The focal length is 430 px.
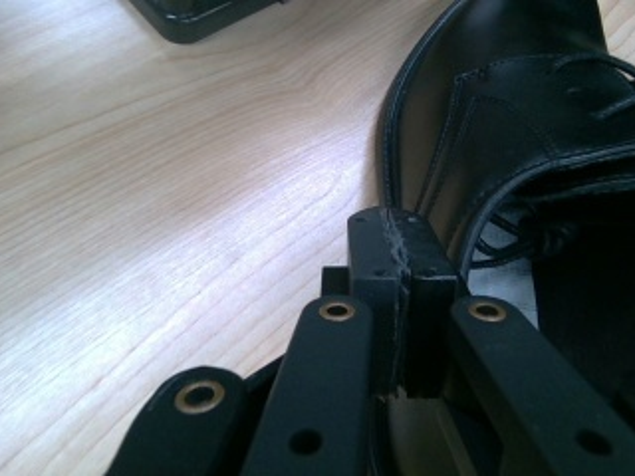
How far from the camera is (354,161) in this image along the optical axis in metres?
0.208

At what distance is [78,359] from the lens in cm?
15.7

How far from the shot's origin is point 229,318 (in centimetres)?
17.2

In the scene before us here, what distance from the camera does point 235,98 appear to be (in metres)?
0.207

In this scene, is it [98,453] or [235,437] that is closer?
[235,437]

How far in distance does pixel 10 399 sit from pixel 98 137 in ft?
0.341

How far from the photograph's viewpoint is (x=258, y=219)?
188 mm

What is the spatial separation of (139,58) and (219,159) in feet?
0.205

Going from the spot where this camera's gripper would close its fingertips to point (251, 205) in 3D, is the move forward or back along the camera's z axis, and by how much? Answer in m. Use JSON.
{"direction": "forward", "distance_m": 0.079}

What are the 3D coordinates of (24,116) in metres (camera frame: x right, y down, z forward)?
(-0.120, -0.050, 0.183)

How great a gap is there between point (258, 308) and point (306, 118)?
0.313 feet

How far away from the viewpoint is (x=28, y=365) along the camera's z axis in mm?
154

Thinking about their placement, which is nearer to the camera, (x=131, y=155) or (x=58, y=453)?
(x=58, y=453)

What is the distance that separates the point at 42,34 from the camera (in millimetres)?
198

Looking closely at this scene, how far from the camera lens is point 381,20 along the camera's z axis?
24.3 centimetres

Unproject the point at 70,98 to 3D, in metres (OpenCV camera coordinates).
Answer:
(-0.106, -0.060, 0.190)

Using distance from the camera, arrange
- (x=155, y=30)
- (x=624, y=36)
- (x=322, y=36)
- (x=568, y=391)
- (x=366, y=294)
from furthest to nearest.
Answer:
(x=624, y=36) → (x=322, y=36) → (x=155, y=30) → (x=366, y=294) → (x=568, y=391)

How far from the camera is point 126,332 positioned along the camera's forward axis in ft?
0.536

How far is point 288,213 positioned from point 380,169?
5.1 cm

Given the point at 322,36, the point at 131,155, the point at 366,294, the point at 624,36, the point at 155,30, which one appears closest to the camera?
the point at 366,294

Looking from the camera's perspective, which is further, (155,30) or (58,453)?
(155,30)

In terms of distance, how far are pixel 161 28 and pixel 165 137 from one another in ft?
0.185

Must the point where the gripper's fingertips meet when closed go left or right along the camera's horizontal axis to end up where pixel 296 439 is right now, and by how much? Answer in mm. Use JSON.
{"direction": "left", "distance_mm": 19}

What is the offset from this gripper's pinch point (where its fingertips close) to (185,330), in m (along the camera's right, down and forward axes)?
(-0.066, 0.033, 0.057)

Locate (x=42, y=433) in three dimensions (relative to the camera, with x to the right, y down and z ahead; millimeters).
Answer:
(-91, 65, 148)

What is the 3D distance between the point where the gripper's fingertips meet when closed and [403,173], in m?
0.093

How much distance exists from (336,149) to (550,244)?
0.110 meters
